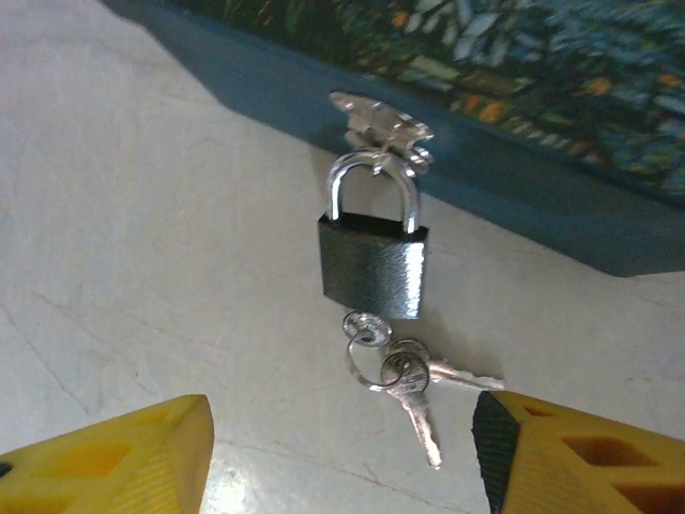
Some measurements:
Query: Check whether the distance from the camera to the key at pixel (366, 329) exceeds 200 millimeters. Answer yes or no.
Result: no
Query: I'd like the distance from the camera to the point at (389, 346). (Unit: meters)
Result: 0.145
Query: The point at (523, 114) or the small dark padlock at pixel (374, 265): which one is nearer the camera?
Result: point at (523, 114)
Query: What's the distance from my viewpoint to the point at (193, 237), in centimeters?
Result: 16.2
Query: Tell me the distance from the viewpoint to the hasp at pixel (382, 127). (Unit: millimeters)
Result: 93
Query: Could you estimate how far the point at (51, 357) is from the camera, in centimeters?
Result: 16.9
